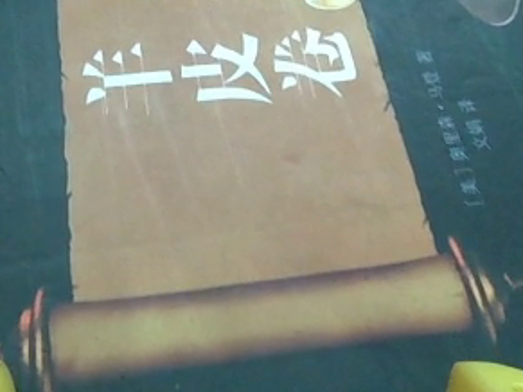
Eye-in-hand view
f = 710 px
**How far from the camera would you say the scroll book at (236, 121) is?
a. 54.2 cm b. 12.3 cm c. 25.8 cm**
b. 12.3 cm

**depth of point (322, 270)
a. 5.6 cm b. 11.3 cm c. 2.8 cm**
b. 11.3 cm

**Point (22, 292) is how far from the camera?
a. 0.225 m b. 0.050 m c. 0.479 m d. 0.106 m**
d. 0.106 m

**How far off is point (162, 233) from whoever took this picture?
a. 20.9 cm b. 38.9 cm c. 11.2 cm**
c. 11.2 cm

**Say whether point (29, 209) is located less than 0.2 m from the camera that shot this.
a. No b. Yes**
b. Yes

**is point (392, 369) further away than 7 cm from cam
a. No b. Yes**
b. Yes

